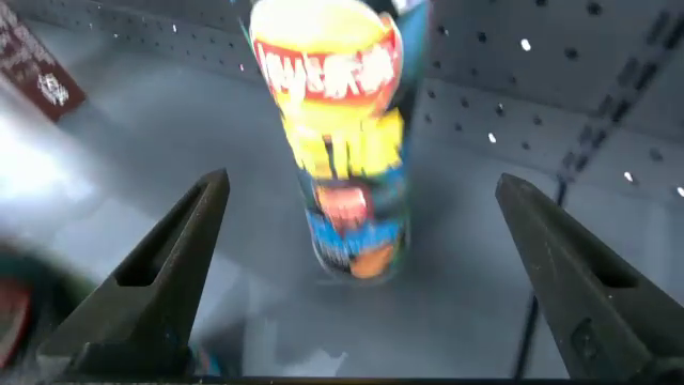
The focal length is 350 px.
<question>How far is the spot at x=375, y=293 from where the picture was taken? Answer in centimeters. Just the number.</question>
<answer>23.1</answer>
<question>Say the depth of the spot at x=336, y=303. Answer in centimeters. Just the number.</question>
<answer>23.0</answer>
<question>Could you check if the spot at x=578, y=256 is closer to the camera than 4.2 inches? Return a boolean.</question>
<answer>True</answer>
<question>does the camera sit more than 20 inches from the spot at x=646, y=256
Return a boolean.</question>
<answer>False</answer>
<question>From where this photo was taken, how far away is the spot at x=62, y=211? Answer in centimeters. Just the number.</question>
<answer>31.2</answer>
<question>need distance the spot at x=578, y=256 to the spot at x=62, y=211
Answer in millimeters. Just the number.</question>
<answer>381</answer>
